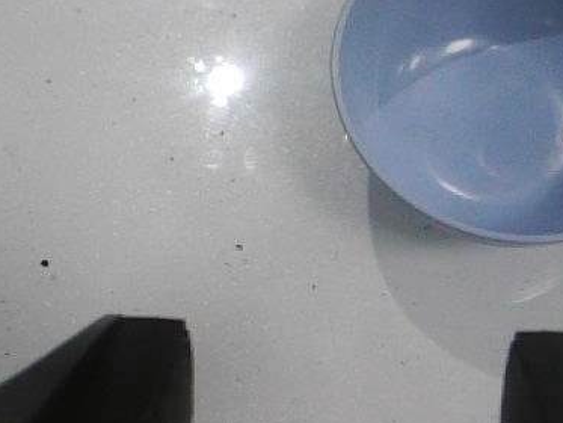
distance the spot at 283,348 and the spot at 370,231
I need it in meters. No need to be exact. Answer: I get 0.06 m.
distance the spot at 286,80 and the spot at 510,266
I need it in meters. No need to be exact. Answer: I get 0.13 m.
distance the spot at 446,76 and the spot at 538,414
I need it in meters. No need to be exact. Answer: I get 0.25 m.
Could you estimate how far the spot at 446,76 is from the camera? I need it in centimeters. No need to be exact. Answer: Looks like 32 cm.
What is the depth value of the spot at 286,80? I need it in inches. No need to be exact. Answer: I'd estimate 13 in.
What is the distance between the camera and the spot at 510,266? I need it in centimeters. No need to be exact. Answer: The camera is 29 cm from the spot at 510,266.
